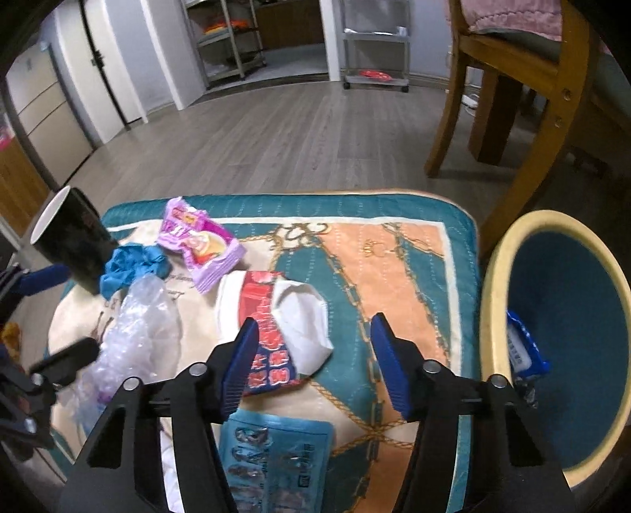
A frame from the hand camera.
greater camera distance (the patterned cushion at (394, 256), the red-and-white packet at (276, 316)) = patterned cushion
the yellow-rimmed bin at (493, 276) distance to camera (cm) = 13
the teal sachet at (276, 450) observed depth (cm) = 11
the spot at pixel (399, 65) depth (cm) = 95
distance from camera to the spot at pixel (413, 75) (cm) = 102
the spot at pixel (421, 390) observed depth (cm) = 6
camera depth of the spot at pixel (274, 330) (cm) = 15
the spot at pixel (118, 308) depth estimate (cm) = 19
